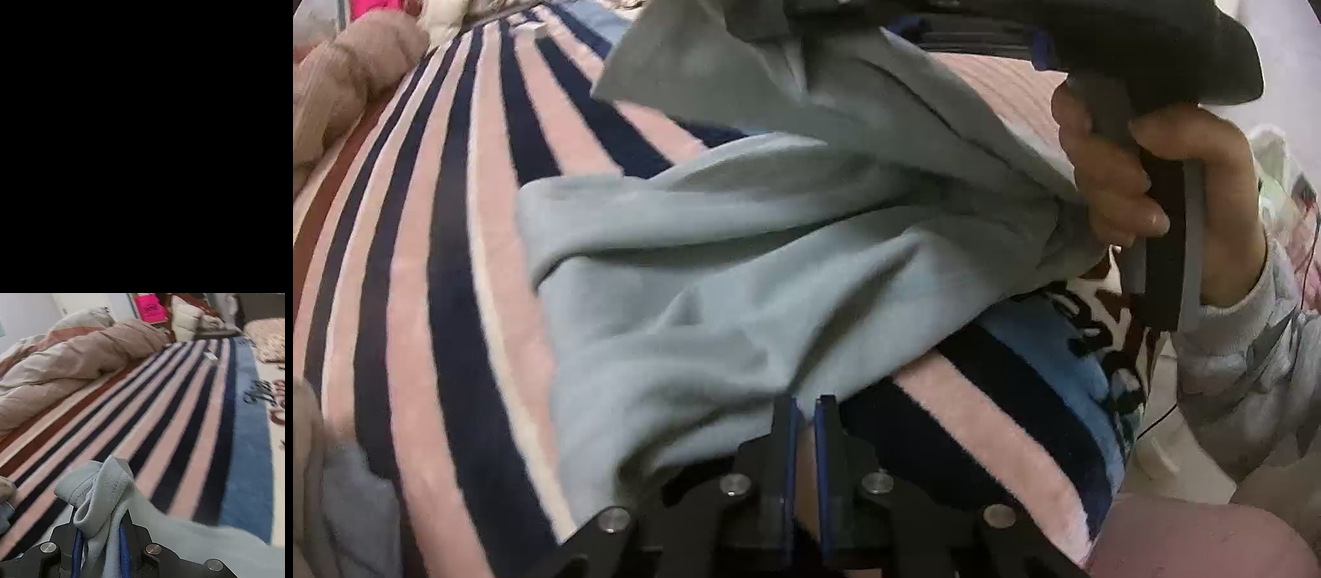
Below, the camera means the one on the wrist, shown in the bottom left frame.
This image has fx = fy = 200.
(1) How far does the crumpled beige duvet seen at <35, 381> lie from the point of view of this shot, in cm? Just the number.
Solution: 66.3
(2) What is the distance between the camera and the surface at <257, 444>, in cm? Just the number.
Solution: 29.4
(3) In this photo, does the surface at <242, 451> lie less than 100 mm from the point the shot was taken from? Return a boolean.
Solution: false
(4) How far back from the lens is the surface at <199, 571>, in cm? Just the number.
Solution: 6.5
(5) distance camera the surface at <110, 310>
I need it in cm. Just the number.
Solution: 278.0
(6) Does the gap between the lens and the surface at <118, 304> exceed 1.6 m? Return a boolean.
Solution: true
